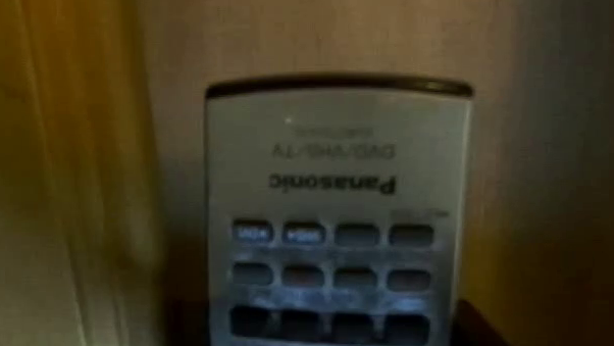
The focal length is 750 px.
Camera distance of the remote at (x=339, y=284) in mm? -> From the viewpoint of this photo, the remote at (x=339, y=284) is 147 mm away.
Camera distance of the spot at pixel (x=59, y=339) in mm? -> From the viewpoint of this photo, the spot at pixel (x=59, y=339) is 149 mm away.
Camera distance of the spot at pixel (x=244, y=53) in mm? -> From the viewpoint of this photo, the spot at pixel (x=244, y=53) is 285 mm away.
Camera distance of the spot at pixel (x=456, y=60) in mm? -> From the viewpoint of this photo, the spot at pixel (x=456, y=60) is 280 mm away.
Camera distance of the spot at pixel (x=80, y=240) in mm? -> From the viewpoint of this photo, the spot at pixel (x=80, y=240) is 144 mm away.
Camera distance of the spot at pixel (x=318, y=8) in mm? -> From the viewpoint of this photo, the spot at pixel (x=318, y=8) is 277 mm away.
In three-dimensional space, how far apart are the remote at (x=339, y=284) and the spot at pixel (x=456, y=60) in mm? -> The distance separating the remote at (x=339, y=284) and the spot at pixel (x=456, y=60) is roughly 152 mm.
